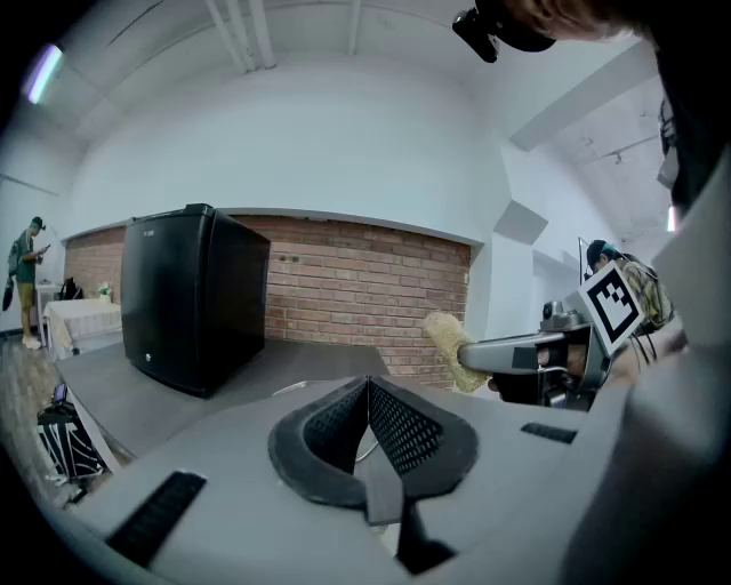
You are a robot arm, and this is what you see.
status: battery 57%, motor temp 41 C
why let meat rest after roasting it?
Resting lets the juices settle back into the meat so less runs out when you slice it.
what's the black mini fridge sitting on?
a grey table
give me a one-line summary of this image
A fisheye wrist view of a room with a black mini fridge on a grey table, a brick-panelled wall, a second gripper holding a yellowish spongy item, and a few people around.
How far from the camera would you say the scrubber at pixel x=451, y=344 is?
It's roughly 17.5 cm from the lens.
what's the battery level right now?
57%
